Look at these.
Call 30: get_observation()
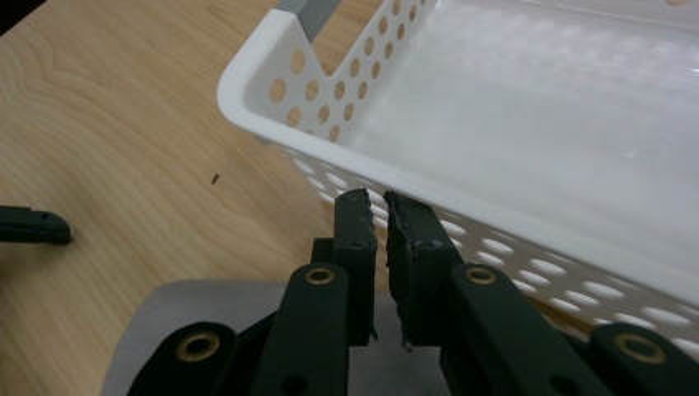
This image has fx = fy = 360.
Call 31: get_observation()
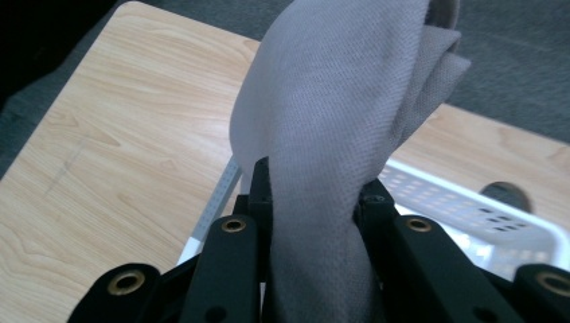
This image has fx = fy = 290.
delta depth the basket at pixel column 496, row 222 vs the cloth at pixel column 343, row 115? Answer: 166 mm.
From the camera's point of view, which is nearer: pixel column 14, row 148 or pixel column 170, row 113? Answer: Pixel column 170, row 113.
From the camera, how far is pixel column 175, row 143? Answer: 355 mm.
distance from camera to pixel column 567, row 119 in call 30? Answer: 149 mm.
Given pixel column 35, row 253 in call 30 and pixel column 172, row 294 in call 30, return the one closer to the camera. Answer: Pixel column 172, row 294 in call 30.
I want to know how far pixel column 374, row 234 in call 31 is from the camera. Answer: 79 mm.
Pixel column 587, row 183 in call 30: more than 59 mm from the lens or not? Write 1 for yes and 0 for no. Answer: 1
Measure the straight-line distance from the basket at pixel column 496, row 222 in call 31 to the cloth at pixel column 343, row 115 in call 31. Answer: 241 mm.
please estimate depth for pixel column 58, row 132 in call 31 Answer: 384 mm.
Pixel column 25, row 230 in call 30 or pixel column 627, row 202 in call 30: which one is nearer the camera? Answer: Pixel column 627, row 202 in call 30.
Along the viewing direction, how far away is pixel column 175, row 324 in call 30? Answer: 133 mm.
